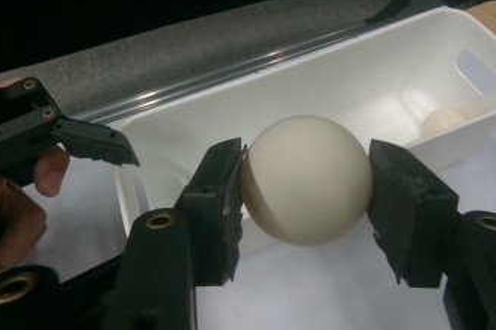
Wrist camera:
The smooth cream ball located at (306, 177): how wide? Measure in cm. about 3.7 centimetres
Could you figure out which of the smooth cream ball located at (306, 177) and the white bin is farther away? the white bin
